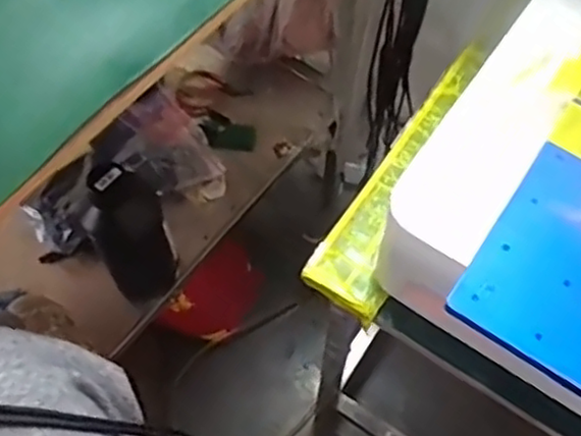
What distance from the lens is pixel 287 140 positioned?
1035 mm

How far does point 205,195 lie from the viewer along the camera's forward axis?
966mm

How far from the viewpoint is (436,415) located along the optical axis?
112.4 cm

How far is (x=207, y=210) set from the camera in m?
0.964

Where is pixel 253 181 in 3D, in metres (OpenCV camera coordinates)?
(-0.052, -0.053, 0.993)

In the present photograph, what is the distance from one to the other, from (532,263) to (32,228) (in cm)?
68.5

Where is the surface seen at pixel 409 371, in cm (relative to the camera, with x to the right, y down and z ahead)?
(19.6, 25.0, 115.5)

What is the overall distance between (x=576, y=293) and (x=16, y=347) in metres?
0.370

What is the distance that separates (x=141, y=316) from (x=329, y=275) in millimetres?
346

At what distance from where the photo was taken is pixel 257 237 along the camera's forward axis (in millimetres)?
1177

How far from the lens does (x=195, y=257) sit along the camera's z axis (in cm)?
94.7

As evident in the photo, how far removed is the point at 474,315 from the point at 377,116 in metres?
0.553

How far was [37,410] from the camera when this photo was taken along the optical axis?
0.430m

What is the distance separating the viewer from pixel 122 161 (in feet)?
3.059

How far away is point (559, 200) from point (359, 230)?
8.67 inches

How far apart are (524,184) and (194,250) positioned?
0.541 meters

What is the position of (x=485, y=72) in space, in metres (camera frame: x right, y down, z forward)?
(0.167, -0.125, 0.589)

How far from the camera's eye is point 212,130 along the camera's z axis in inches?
40.06
